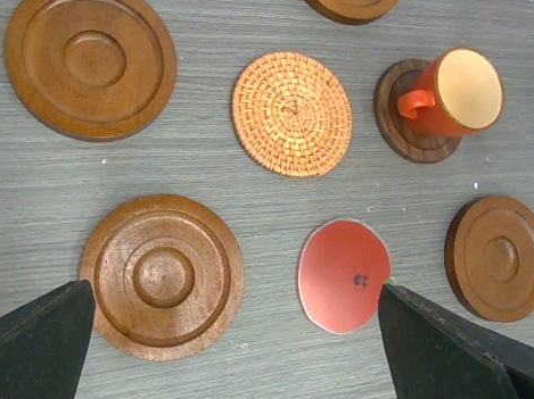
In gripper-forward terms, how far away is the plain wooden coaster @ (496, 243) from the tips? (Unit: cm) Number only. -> 18.0
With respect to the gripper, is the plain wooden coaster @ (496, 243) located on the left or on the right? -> right
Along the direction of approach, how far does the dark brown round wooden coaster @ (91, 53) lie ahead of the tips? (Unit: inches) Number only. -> 8.6
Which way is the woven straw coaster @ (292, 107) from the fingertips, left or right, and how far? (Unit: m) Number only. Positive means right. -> 0.041
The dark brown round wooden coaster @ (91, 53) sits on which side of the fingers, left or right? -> left
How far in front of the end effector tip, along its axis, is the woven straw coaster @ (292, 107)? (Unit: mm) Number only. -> 227
